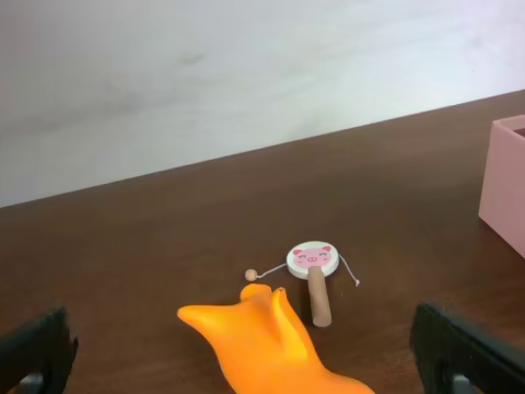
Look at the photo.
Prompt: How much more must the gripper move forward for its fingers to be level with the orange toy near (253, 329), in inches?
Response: 3.7 inches.

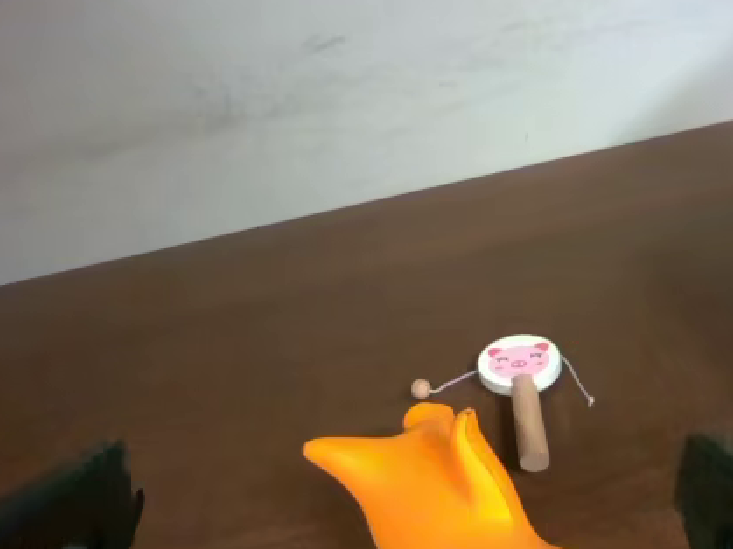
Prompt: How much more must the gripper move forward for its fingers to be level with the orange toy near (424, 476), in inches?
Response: 3.8 inches.

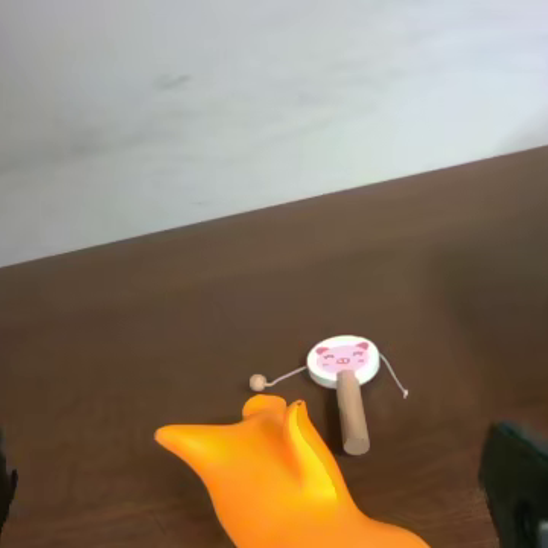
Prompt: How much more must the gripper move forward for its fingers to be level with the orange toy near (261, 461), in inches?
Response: 3.7 inches.

